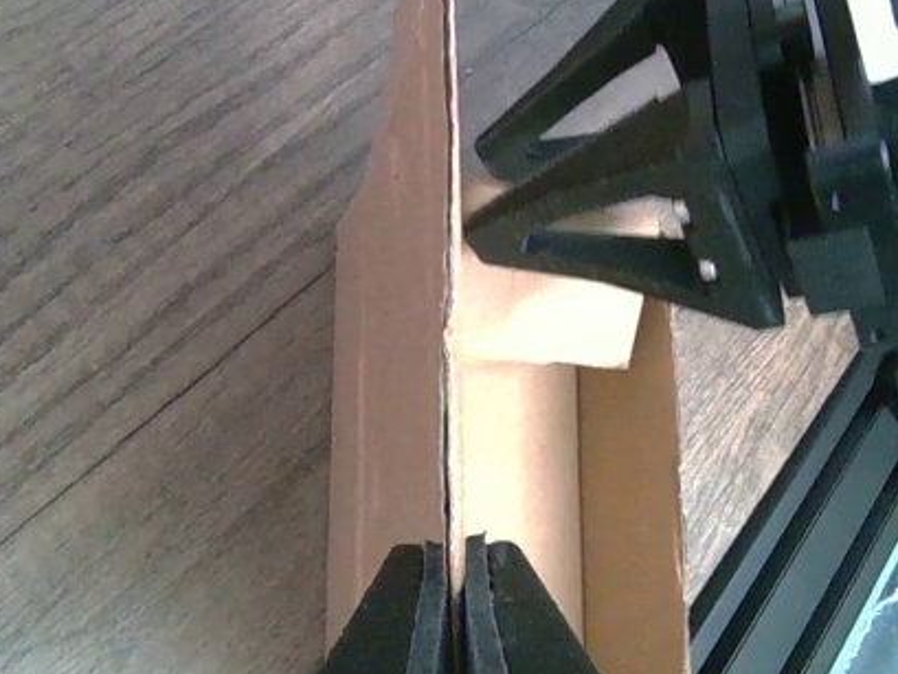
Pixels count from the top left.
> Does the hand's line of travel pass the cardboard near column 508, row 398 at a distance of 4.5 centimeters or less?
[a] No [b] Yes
[a] No
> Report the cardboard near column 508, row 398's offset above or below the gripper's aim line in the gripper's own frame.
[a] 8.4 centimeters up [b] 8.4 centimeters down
[b] 8.4 centimeters down
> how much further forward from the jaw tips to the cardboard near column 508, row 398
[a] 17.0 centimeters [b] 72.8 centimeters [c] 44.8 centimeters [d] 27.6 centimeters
[a] 17.0 centimeters
